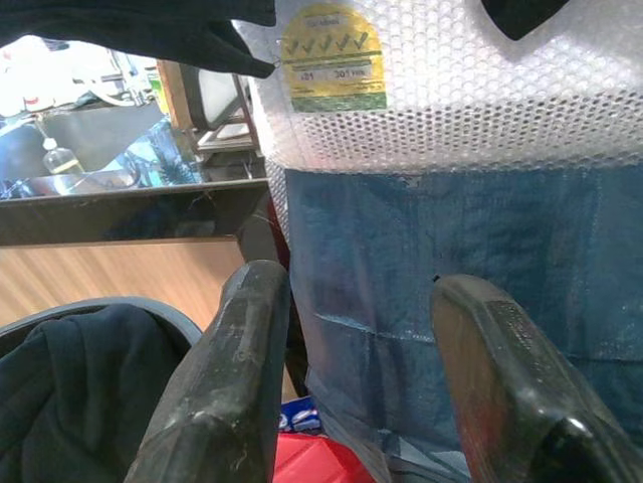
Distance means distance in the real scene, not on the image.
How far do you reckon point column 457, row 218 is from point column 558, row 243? 4 inches
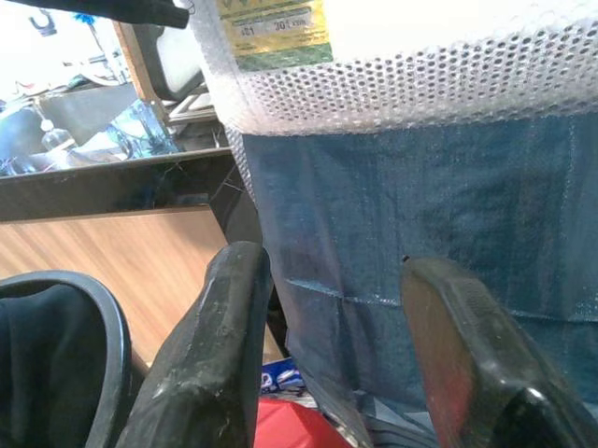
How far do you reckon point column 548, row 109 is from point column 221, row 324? 12 inches
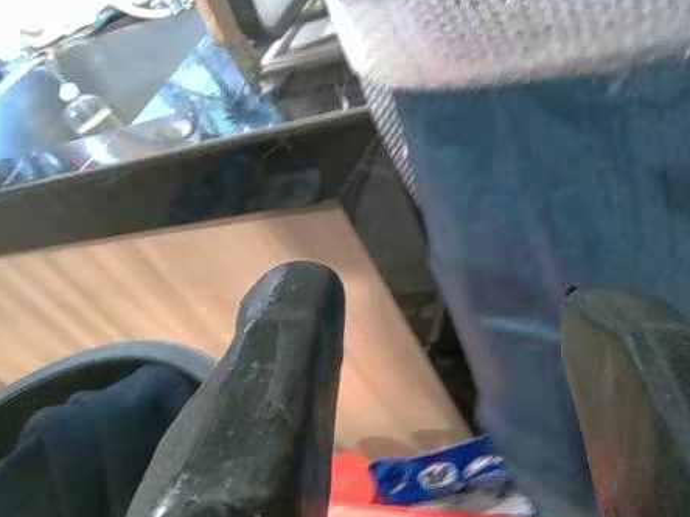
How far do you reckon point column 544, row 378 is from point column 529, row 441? 4 inches
